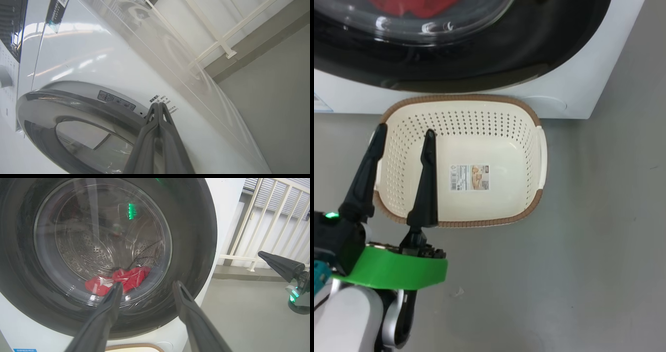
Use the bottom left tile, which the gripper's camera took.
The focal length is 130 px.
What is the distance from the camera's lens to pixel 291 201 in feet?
4.010

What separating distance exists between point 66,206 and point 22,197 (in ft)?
0.251

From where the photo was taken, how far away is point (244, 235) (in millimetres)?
1444

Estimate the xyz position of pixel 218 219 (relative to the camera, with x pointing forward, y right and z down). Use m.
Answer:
(0.306, 0.151, -0.109)

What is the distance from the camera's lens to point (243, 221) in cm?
129.5

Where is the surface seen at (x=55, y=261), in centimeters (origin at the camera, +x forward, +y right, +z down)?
(30.4, -24.1, -0.9)

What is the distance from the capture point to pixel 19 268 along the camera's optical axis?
0.239 meters

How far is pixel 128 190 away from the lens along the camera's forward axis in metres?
0.252

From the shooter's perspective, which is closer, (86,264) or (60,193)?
(60,193)

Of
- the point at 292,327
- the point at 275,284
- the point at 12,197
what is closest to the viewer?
the point at 12,197

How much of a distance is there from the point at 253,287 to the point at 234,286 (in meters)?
0.195

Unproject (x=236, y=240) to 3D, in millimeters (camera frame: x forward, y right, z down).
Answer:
(1329, 832, -253)

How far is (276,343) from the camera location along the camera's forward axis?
67.9cm

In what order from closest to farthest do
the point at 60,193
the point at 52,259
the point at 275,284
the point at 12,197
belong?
the point at 12,197, the point at 60,193, the point at 52,259, the point at 275,284

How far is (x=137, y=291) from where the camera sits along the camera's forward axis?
369 millimetres

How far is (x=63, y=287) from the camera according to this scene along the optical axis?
1.000 ft

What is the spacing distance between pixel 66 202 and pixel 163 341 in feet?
1.619

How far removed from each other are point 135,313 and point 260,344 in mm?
735

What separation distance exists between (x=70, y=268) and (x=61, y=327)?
146 millimetres

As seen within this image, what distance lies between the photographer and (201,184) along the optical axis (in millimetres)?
218

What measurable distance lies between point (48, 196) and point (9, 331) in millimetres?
371

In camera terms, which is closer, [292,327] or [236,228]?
[292,327]
